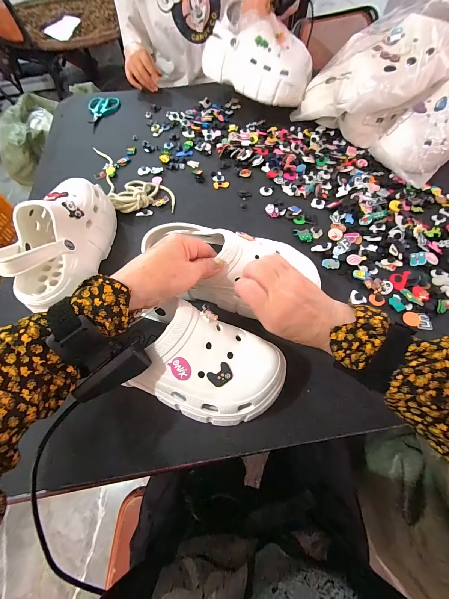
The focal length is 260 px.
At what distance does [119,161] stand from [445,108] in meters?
0.689

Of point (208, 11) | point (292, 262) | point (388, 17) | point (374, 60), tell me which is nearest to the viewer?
point (292, 262)

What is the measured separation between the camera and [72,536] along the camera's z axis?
0.915 metres

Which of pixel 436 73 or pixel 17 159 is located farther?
pixel 17 159

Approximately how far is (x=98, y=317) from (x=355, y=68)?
62.6 cm

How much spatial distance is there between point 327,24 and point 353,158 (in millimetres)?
1230

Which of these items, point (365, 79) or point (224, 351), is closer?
point (224, 351)

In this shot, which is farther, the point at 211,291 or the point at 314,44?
the point at 314,44

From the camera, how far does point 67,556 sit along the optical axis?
34.46 inches

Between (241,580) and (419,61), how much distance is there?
0.806m

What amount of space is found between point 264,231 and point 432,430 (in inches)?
14.36

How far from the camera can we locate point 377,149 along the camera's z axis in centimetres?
55.5

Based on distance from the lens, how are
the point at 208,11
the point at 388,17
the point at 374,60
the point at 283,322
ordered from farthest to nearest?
the point at 208,11
the point at 388,17
the point at 374,60
the point at 283,322

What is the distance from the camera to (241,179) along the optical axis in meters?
0.562

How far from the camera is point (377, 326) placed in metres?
0.247

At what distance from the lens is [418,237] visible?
454 millimetres

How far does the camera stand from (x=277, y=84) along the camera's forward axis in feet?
1.906

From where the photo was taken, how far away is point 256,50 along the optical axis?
582mm

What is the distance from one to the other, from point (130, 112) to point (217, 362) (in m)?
0.807

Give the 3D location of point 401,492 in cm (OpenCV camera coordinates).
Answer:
(41.3, 44.9, 59.8)

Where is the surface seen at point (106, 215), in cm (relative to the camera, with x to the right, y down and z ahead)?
(-21.0, -15.0, 45.7)

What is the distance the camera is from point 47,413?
0.225 meters

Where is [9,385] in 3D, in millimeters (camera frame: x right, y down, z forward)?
(-165, 66, 197)
